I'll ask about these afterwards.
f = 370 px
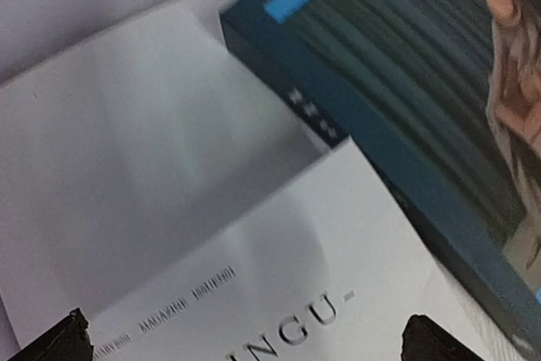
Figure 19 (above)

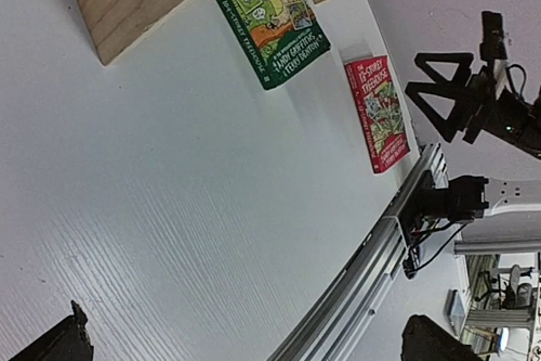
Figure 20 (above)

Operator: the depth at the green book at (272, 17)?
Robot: 44.7 cm
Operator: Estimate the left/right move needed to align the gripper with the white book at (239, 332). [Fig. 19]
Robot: 0.4 cm to the left
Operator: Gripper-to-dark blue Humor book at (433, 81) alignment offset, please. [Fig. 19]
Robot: 8.5 cm to the right / 5.1 cm up
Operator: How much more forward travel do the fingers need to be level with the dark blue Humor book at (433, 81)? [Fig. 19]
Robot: 9.2 cm
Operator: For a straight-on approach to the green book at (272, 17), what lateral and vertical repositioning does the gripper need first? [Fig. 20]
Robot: 2.7 cm to the right / 5.1 cm up
